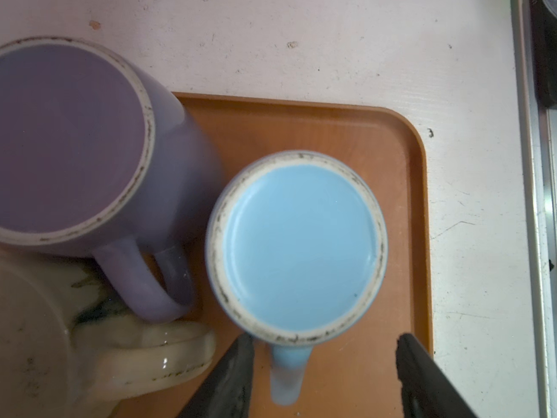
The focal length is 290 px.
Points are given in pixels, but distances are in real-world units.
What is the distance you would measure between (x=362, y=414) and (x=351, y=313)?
0.446ft

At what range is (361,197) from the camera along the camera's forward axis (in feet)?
0.306

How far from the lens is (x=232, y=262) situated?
94mm

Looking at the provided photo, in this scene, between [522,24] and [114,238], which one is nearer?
[114,238]

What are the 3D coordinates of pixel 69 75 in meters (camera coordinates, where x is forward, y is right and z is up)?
(0.119, -0.077, 0.048)

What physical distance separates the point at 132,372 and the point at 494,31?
31.6 centimetres

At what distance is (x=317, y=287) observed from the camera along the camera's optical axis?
9.3 cm

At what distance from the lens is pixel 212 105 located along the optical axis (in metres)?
0.198

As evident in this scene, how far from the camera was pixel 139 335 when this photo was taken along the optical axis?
146mm

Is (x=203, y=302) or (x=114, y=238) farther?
(x=203, y=302)

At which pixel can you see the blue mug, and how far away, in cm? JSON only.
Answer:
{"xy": [298, 244], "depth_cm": 9.4}

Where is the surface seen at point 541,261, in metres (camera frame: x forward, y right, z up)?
(0.188, 0.198, -0.037)

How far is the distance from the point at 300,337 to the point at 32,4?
0.877 ft

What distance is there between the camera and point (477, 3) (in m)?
0.204

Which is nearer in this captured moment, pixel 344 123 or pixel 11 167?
pixel 11 167

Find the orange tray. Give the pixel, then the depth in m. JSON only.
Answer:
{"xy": [313, 125], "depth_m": 0.198}

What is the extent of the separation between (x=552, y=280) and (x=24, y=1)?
41.5 cm

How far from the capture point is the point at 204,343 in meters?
0.151

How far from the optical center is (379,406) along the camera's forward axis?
0.608 feet
